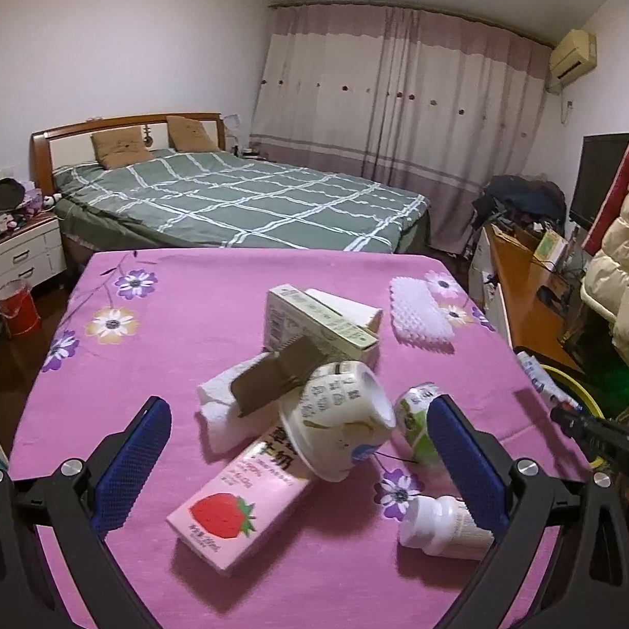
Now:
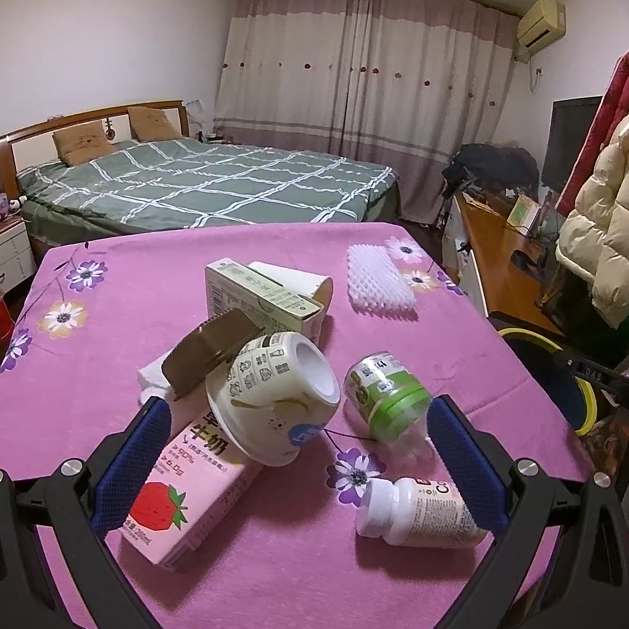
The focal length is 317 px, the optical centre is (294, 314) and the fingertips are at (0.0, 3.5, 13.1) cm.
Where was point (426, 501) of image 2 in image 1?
[464, 515]
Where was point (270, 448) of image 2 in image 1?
[332, 465]
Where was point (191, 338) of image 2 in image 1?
[267, 361]
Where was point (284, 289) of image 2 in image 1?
[344, 319]
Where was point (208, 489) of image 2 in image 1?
[275, 501]
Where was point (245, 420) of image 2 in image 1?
[314, 439]
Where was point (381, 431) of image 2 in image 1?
[425, 454]
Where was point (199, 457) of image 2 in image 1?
[267, 471]
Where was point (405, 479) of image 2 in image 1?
[446, 497]
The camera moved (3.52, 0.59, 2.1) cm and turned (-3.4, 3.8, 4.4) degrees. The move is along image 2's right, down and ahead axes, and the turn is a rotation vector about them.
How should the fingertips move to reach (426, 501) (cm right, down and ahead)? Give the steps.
Same point in image 1: (464, 515)
Lens distortion: too large to triangulate
Depth by eye: about 15.1 cm
Right of the camera: about 7.8 cm
Down from the camera: about 11.0 cm
Offset = (right, down, depth) - fingertips = (7.8, 11.0, 15.1) - (0.0, 3.5, 13.1) = (7.8, 7.5, 2.0) cm
Between the fingers? no
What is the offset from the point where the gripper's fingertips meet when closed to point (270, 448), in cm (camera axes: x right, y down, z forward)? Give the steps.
Same point in image 1: (332, 465)
Lens distortion: too large to triangulate
Depth by eye: about 18.0 cm
Right of the camera: about -1.4 cm
Down from the camera: about 8.1 cm
Offset = (right, down, depth) - fingertips = (-1.4, 8.1, 18.0) - (0.0, 3.5, 13.1) = (-1.4, 4.6, 4.9) cm
Between the fingers? no
